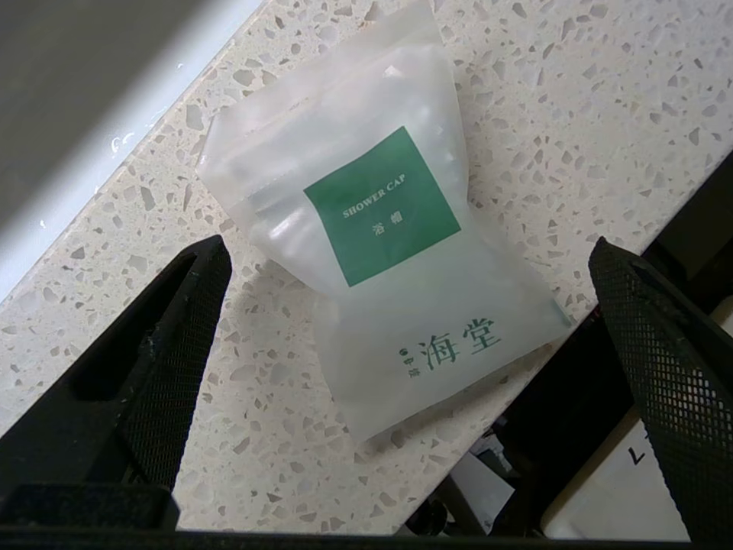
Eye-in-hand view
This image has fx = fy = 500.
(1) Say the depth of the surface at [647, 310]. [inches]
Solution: Roughly 4.1in.
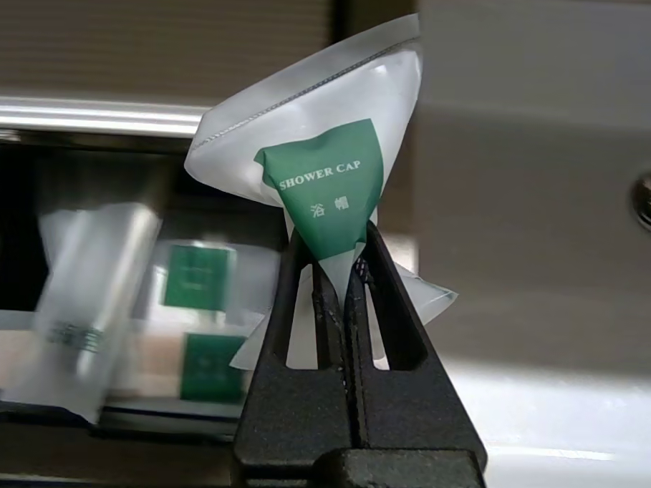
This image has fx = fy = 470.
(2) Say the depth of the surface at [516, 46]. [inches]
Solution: Roughly 13.9in.
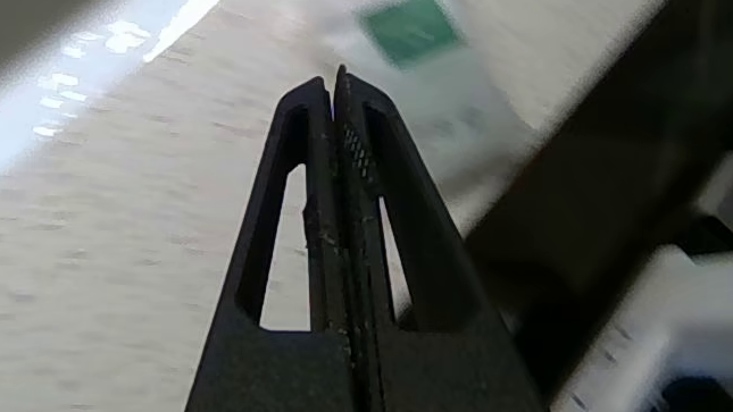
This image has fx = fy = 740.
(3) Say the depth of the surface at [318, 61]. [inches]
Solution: Roughly 10.8in.
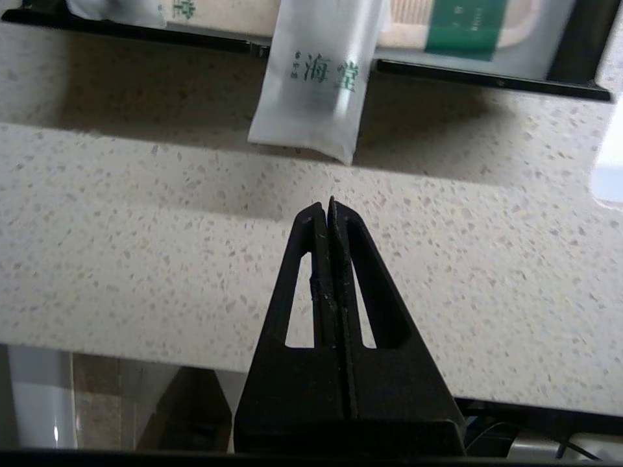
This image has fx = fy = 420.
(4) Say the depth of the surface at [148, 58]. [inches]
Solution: Roughly 7.6in.
